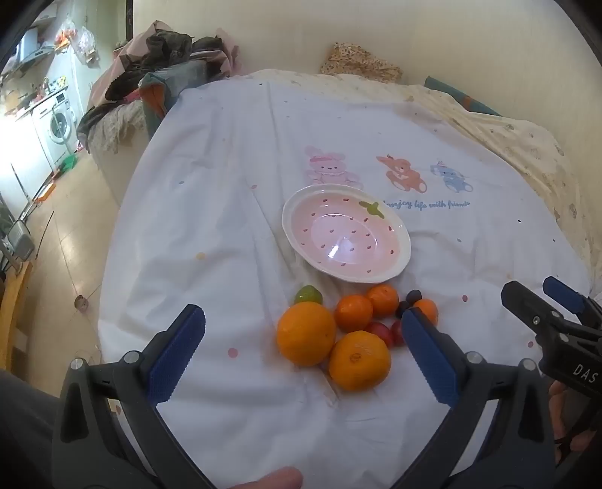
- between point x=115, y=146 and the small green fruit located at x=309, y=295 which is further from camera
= point x=115, y=146
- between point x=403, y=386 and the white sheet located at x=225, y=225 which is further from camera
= white sheet located at x=225, y=225
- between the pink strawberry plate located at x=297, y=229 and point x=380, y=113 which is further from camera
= point x=380, y=113
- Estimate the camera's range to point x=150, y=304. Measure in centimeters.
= 21.7
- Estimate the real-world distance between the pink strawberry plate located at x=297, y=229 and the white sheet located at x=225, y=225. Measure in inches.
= 4.0
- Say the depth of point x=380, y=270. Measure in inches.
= 12.0
